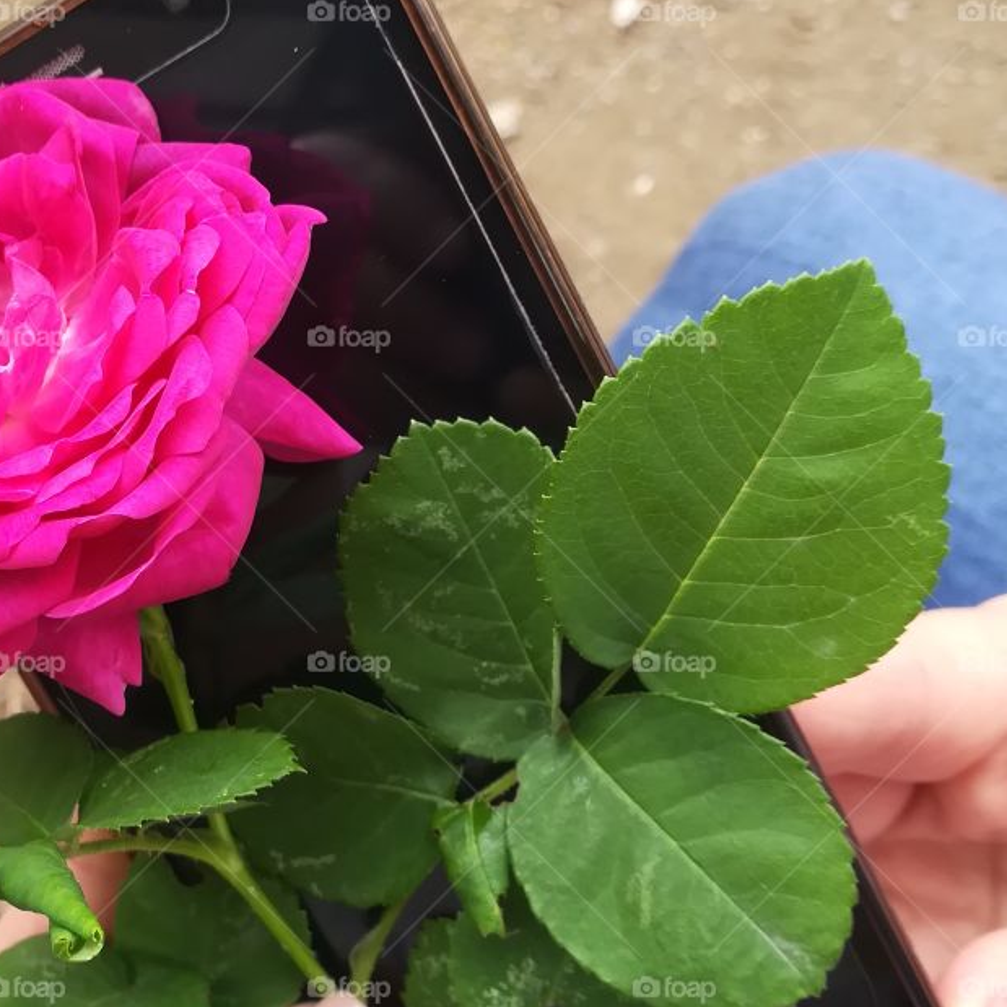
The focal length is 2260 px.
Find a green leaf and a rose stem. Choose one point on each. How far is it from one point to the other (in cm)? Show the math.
Green leaf: pixel (750, 498), depth ≈ 22.3 cm
Rose stem: pixel (218, 825), depth ≈ 24.4 cm
Gap across the image ≈ 6.4 cm
Depth gap = 24.4 − 22.3 = 2.1 cm
Total distance = √(gap across the image² + depth gap²) = √(6.4² + 2.1²) = 6.7 cm
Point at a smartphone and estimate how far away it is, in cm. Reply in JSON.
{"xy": [383, 360], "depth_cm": 26.8}
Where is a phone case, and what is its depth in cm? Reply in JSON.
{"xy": [589, 347], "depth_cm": 26.3}
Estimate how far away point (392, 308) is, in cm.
26.7
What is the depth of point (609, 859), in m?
0.230
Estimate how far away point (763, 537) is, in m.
0.224
